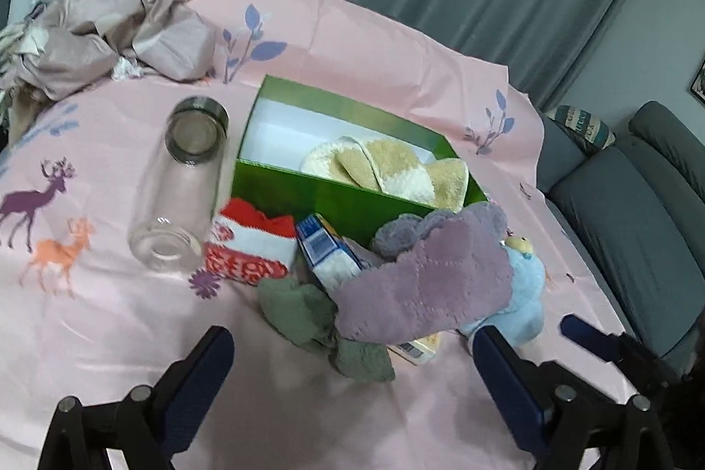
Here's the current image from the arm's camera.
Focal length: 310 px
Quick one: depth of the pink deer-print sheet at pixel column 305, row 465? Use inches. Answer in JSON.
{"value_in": 5.6}

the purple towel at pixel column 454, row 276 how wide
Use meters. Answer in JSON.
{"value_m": 0.049}

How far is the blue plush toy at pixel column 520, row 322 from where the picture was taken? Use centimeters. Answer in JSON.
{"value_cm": 22.8}

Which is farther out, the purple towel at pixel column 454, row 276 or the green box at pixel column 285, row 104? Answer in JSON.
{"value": "green box"}

